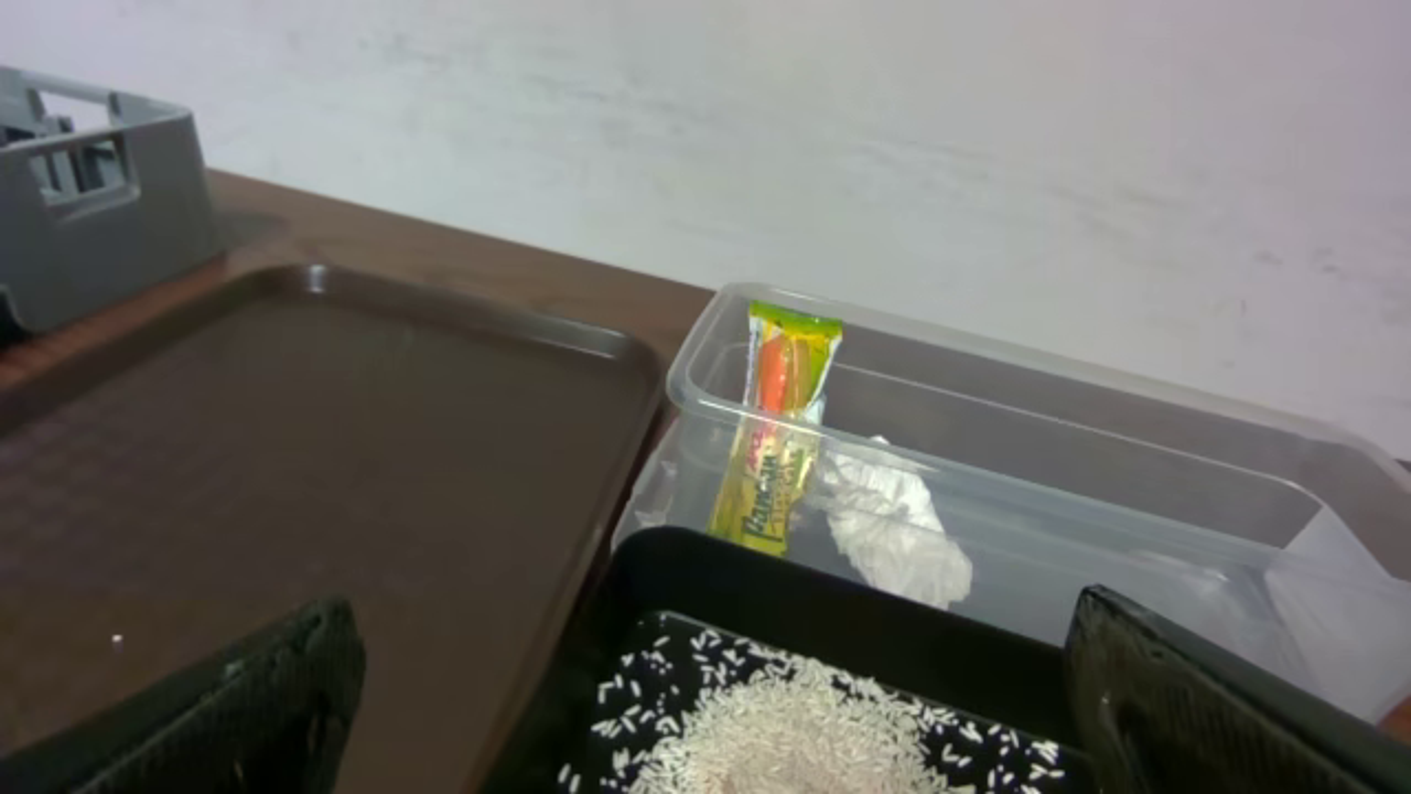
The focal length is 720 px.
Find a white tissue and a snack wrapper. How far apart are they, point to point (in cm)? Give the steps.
White tissue: at (889, 532), depth ≈ 32.8 cm
Snack wrapper: at (796, 338), depth ≈ 34.9 cm
Difference across the image ≈ 9.9 cm
Depth difference = 34.9 - 32.8 = 2.1 cm
Distance = √(difference across the image² + depth difference²) = √(9.9² + 2.1²) = 10.1 cm
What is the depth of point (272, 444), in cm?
36.1
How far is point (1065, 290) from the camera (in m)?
0.549
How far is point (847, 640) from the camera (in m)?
0.288
